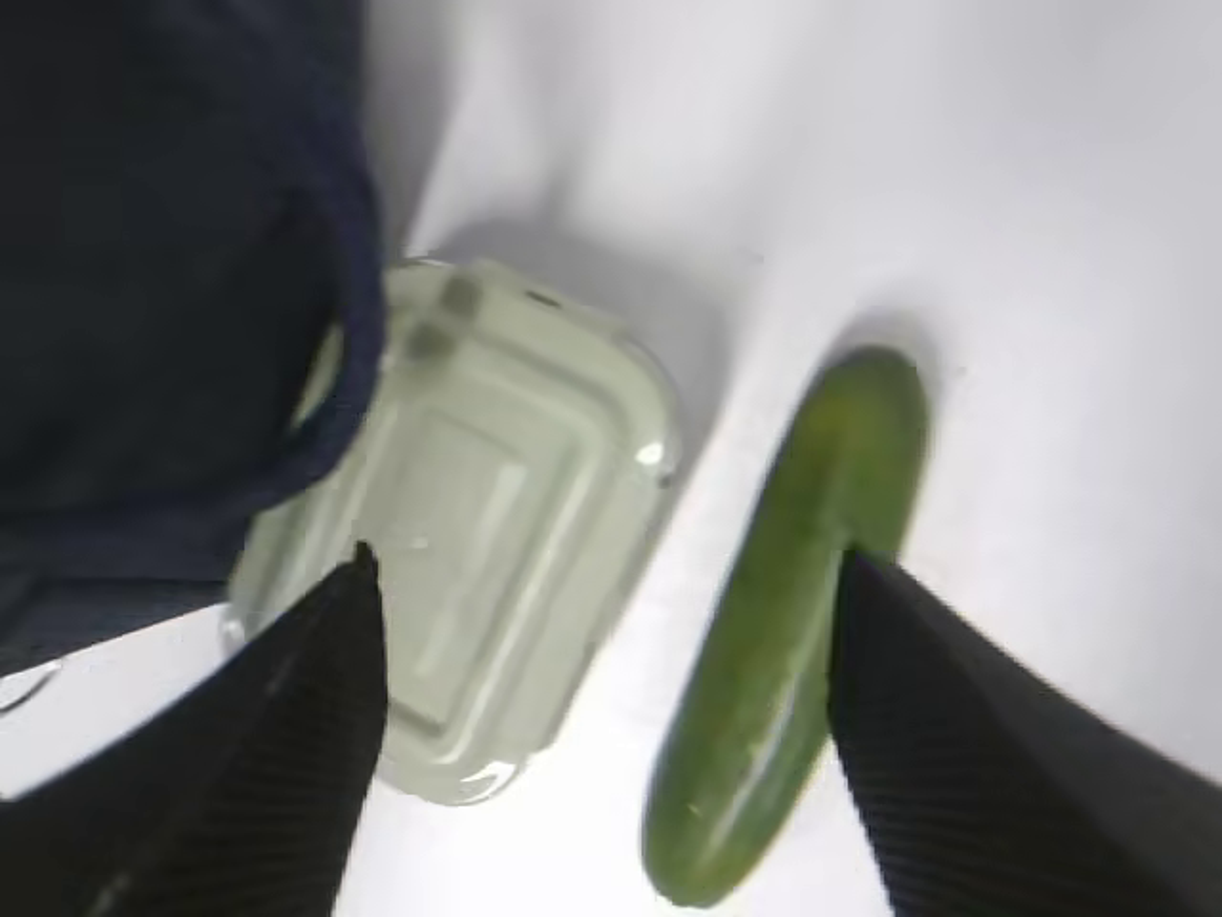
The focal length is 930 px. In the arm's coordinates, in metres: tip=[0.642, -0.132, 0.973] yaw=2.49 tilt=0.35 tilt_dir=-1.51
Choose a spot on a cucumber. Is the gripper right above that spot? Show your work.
Cucumber: at (749, 730)
Going straight down, the gripper lands at: (727, 414)
Error right in the image ≈ 0.012 m
Error up in the image ≈ -0.083 m
Image right, in the arm's axes = (cos(yaw), sin(yaw)) = (cos(2.49), sin(2.49)) = (-0.795, 0.606)
Image up, in the arm's axes = (-sin(yaw), cos(yaw)) = (-0.606, -0.795)
Move = error right × image right + error up × image up = 0.012 × (-0.795, 0.606) + (-0.083) × (-0.606, -0.795) = (0.041, 0.073) m
New position = tip + move = (0.642, -0.132) + (0.041, 0.073) = (0.683, -0.059) m
Length of the move = √(0.041² + 0.073²) = 0.084 m
Lined up (within 0.02 m)? 0.084 ≥ 0.02, so no
